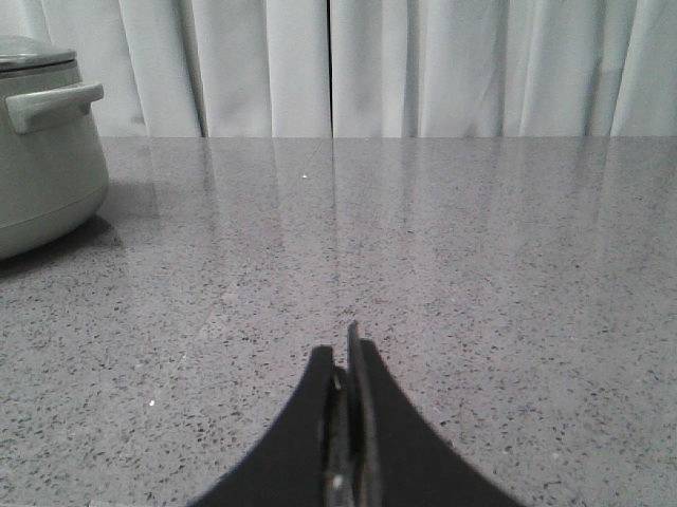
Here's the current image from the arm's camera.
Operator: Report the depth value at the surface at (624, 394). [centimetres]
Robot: 24.5 centimeters
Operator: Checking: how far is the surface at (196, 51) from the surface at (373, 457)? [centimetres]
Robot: 76.9 centimeters
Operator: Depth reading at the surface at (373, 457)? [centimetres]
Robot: 7.2 centimeters
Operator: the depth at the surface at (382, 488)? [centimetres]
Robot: 6.4 centimeters
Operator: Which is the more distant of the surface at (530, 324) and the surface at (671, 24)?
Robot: the surface at (671, 24)
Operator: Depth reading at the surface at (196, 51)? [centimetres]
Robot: 74.9 centimeters
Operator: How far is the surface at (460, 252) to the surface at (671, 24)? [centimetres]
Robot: 50.4 centimeters
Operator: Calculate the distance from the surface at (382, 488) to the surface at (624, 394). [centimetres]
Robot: 22.6 centimeters
